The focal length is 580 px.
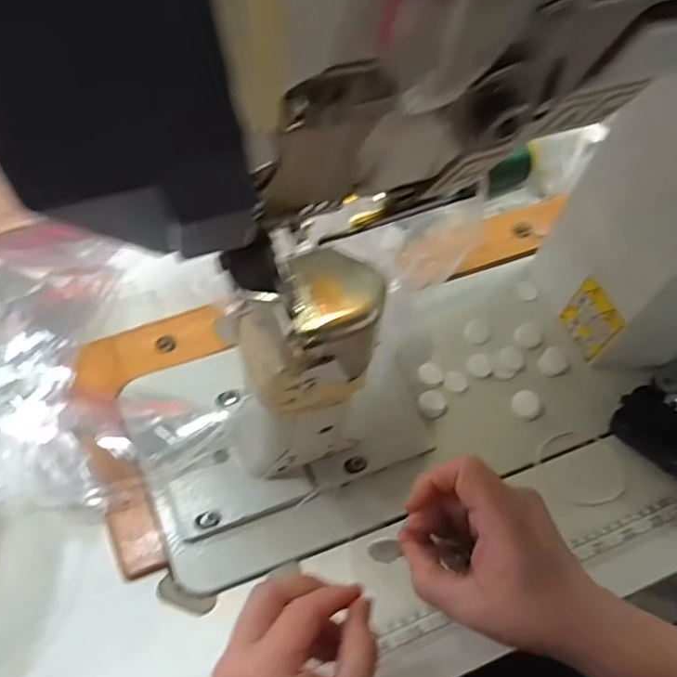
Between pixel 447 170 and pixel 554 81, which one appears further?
pixel 447 170

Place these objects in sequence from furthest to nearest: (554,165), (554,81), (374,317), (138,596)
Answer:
(554,165) > (138,596) > (374,317) > (554,81)

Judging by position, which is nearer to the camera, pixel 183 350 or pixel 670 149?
pixel 670 149

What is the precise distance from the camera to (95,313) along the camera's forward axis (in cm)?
51.2

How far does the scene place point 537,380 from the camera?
1.580ft

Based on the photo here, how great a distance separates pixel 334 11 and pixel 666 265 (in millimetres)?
355

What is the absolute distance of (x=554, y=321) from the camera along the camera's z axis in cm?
50.9

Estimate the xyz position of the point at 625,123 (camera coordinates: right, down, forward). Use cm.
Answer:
(18.8, -13.4, 41.3)

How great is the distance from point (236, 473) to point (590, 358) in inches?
11.87

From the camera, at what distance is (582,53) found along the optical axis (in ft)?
0.58

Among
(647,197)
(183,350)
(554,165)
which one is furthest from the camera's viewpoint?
(554,165)

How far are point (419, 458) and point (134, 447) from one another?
8.37 inches

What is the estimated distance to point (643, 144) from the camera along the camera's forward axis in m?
0.41

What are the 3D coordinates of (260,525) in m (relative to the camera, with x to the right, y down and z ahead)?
(-0.055, 0.135, 0.399)

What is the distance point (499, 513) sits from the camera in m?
0.28

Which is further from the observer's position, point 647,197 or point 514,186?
point 514,186

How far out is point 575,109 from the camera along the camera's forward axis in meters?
0.22

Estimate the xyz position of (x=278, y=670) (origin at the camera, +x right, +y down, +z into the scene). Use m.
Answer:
(-0.028, 0.155, 0.249)

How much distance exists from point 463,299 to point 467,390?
0.266 feet

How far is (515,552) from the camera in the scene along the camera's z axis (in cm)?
27.2

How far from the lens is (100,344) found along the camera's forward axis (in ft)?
1.56

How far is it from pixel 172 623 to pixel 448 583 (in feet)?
0.65

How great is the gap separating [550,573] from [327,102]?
233 mm
